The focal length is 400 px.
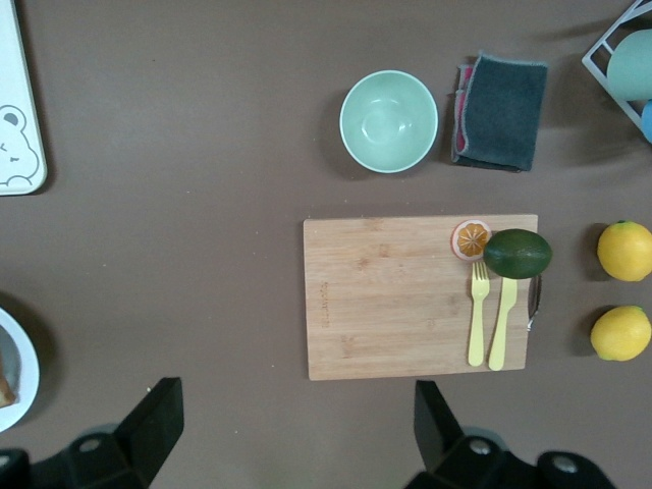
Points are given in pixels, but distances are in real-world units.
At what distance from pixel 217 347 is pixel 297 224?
0.716ft

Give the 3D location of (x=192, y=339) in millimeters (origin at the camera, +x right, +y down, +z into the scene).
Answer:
(-199, 137, 574)

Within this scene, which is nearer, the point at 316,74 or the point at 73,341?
the point at 316,74

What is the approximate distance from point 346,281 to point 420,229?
124 millimetres

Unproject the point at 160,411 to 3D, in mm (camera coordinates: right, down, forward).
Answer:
(-56, 54, 129)

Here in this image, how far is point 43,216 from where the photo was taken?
529mm

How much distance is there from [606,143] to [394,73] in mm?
327

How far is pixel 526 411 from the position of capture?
0.625 m

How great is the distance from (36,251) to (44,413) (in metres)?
0.249

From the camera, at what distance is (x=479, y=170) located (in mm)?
546

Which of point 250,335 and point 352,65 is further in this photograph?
point 250,335

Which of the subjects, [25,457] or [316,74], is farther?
[316,74]

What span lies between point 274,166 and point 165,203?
0.156 metres

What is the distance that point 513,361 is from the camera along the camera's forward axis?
0.591m

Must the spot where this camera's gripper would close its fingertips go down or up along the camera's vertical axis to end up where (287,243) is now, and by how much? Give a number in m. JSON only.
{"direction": "up", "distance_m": 0.063}

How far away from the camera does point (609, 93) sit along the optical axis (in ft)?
1.747

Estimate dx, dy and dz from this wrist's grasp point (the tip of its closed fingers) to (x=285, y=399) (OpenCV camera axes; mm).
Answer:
(-55, 175, 436)

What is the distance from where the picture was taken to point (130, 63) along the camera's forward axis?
49.7 centimetres

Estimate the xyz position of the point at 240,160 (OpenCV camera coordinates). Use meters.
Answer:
(-0.117, -0.115, 0.528)

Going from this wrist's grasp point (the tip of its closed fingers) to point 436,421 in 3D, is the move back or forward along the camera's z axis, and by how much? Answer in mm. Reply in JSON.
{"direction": "back", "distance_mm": 46}

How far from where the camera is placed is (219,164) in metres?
0.527

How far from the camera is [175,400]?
0.473 ft

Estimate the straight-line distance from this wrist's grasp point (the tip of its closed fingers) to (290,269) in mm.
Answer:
399

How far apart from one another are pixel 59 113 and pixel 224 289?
313mm

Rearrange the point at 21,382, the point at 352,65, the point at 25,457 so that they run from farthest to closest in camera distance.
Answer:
the point at 21,382 → the point at 352,65 → the point at 25,457

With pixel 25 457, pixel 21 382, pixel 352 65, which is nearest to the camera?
pixel 25 457

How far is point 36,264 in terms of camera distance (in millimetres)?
541
